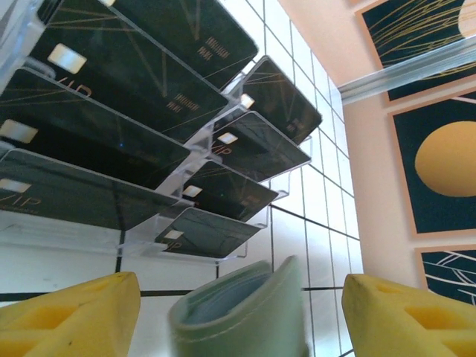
**Question:** Does the credit cards at column 112, row 97 need moving right or left to be centred horizontally in the frame?
**Answer:** Right.

**Question:** To land on the credit cards at column 112, row 97, should the card holder at column 245, row 316 move up or down on screen?
**Answer:** Up.

**Question:** Which horizontal direction in the frame leads the credit cards at column 112, row 97 to the card holder at column 245, row 316?
**Answer:** Right.

